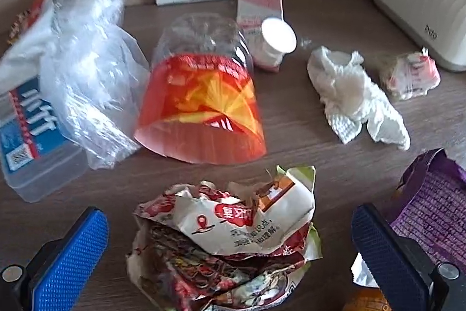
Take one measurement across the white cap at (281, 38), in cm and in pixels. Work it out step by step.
Actual size ≈ 3.1 cm
Edge pixels: (263, 21), (294, 49)
Size in pixels = √((294 − 263)² + (49 − 21)²) = 42 px
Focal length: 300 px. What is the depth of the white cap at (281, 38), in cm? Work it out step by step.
Depth = focal length × actual size ÷ size in pixels = 300 × 3.1 ÷ 42 = 22.1 cm
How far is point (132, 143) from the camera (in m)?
0.165
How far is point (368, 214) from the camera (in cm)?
9.8
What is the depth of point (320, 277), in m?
0.143
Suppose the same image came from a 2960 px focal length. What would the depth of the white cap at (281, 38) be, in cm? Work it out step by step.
Depth = focal length × actual size ÷ size in pixels = 2960 × 3.1 ÷ 42 = 218.5 cm
